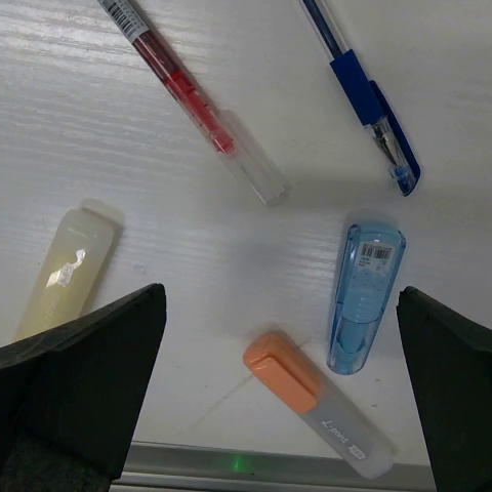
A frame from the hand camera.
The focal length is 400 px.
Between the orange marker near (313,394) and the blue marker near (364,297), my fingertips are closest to the blue marker.
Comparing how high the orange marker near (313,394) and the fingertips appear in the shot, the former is lower.
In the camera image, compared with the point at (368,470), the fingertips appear higher.
